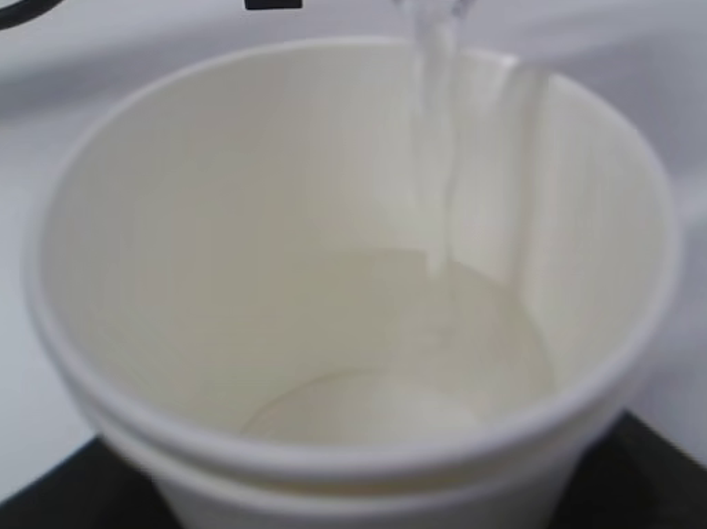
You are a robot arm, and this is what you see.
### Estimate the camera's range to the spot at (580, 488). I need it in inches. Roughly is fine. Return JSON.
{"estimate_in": 4}

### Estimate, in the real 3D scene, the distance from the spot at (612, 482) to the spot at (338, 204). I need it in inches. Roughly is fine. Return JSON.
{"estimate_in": 3}

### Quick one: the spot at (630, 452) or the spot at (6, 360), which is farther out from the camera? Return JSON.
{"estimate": "spot at (6, 360)"}

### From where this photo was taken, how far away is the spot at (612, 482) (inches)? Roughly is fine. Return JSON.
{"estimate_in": 3}

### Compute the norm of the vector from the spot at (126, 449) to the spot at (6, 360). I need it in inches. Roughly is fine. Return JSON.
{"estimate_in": 7}

